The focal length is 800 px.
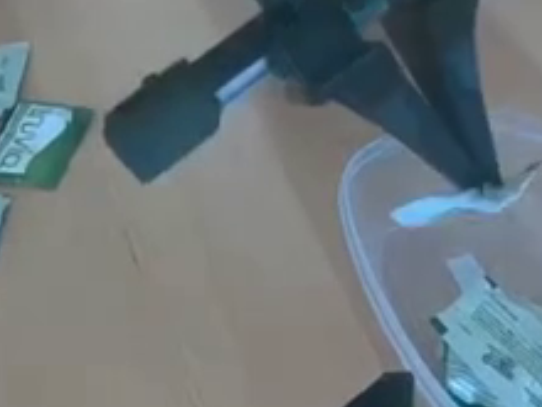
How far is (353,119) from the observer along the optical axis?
39.3 centimetres

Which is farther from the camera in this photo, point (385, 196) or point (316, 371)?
point (385, 196)

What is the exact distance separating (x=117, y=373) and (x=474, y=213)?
156 millimetres

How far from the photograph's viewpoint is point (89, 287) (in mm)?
347

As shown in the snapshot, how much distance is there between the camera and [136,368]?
0.32 m

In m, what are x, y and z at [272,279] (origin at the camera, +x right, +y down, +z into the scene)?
(0.002, 0.031, 0.334)

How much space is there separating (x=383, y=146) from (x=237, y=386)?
0.350 ft

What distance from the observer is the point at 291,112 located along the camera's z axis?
40.3 cm

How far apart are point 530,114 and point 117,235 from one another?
199 mm

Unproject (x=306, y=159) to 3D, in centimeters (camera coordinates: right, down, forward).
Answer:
(1.8, -2.0, 38.0)

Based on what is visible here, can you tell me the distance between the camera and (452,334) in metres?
0.28

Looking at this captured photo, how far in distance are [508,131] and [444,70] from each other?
2.46 inches

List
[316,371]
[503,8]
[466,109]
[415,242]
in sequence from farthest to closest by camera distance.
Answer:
[503,8] > [415,242] > [316,371] > [466,109]

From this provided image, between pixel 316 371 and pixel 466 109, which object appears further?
pixel 316 371

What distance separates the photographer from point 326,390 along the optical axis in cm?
29.4

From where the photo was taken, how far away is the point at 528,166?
32.4 centimetres

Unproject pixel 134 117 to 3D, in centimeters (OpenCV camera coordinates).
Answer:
(-3.8, -2.4, 24.9)

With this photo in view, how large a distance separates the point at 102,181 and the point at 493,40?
20.9cm

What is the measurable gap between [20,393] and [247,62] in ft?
0.50

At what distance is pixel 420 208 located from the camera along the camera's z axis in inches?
12.59

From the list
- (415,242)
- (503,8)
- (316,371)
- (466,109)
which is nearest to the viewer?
(466,109)

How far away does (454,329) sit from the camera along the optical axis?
280 mm
